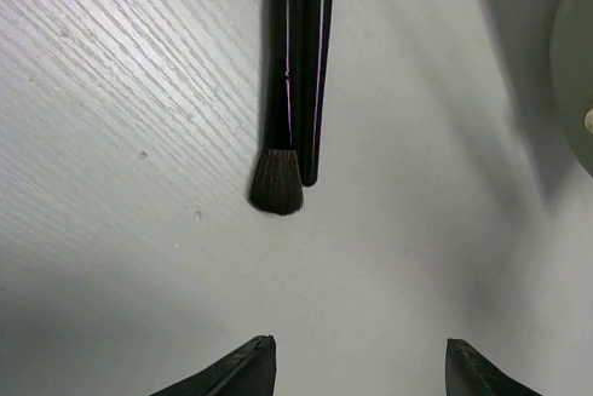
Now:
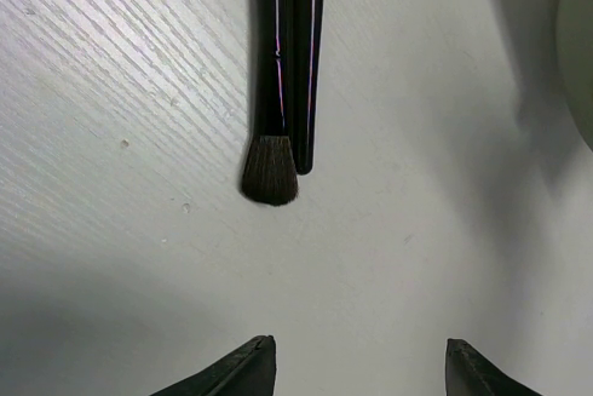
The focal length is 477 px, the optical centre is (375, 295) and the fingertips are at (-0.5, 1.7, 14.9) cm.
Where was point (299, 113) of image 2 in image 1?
[305, 128]
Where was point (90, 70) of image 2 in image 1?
[115, 87]
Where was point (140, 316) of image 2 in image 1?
[150, 319]
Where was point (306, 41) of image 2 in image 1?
[314, 63]
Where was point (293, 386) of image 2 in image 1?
[292, 391]
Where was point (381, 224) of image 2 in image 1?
[382, 235]
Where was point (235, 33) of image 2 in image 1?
[248, 55]
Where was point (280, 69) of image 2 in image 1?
[289, 88]
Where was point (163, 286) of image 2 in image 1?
[173, 290]
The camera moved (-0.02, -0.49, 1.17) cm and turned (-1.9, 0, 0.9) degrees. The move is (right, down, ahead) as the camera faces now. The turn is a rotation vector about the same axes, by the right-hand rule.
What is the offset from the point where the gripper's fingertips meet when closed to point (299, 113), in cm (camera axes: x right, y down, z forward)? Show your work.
In image 1: (305, 128)
Lens distortion: small
With the camera's turn undone = (305, 128) rotated by (1.9, 0, -0.9) degrees = (301, 111)
Disparity in x = 301 - 299 = 2 px, too small to triangulate
Estimated depth ≈ 21.7 cm
Right of the camera = (x - centre x) * depth / focal length = (299 - 375) * 21.7 / 477 = -3.5 cm
Down from the camera = (y - centre y) * depth / focal length = (113 - 295) * 21.7 / 477 = -8.3 cm
From the fingertips = (right, down, depth) - fingertips = (-3.5, -8.3, 21.7) - (-0.5, 1.7, 14.9) = (-3.0, -10.0, 6.8) cm
Would closing now pinch that exact spot? no
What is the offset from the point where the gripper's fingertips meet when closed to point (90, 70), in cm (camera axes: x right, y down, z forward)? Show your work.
In image 1: (115, 87)
Lens distortion: small
With the camera's turn undone = (115, 87) rotated by (1.9, 0, -0.9) degrees = (108, 72)
Disparity in x = 108 - 90 = 18 px
Pixels from centre = 108 - 375 = -267 px
Depth = (focal length * move right - pixels from centre * move ahead) / disparity = (477 * (-0.02) - (-267) * 1.17) / 18 = (-9.54 - (-312.39)) / 18 = 302.85 / 18 = 16.8 cm
Right of the camera ≈ -10.2 cm
Down from the camera ≈ -8.0 cm
From the fingertips = (right, down, depth) - fingertips = (-10.2, -8.0, 16.8) - (-0.5, 1.7, 14.9) = (-9.7, -9.7, 1.9) cm
Would closing now pinch that exact spot? no
